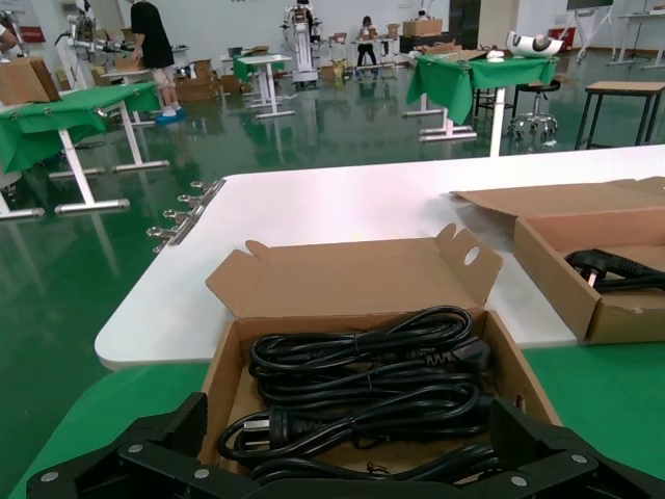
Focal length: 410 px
measured distance the spot at pixel [654, 198] to the box @ [224, 359]: 56.6 centimeters
nearest pick (the spot at pixel [262, 78], the box @ [224, 359]): the box @ [224, 359]
deeper object, the spot at pixel [654, 198] vs the spot at pixel [426, 69]: the spot at pixel [426, 69]
distance camera to the spot at pixel [641, 166]: 68.1 centimeters
the spot at pixel [539, 27] camera range: 595.5 centimeters
range to the spot at pixel [561, 168]: 71.8 centimeters
sensor-to-spot at pixel [318, 425] distance: 29.9 centimeters
